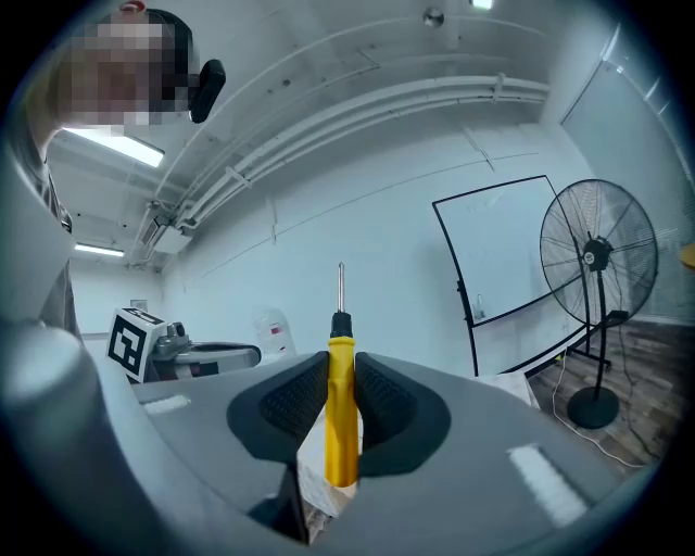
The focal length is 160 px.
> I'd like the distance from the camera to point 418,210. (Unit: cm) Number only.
131.9
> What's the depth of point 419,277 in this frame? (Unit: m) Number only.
1.281
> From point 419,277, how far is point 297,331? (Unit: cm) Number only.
130.9
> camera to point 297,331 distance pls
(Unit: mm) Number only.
1632
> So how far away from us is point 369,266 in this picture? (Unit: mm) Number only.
1429
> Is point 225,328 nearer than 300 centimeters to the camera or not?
Yep
